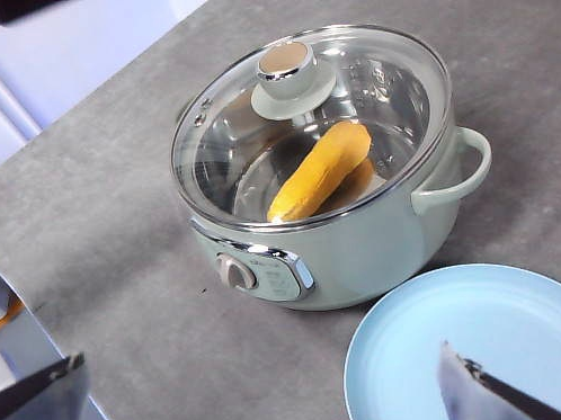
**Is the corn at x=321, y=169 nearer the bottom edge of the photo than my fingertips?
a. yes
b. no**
b

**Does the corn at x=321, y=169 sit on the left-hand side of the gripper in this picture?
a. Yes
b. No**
b

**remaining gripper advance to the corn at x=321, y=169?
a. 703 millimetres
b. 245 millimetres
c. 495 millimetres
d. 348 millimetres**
d

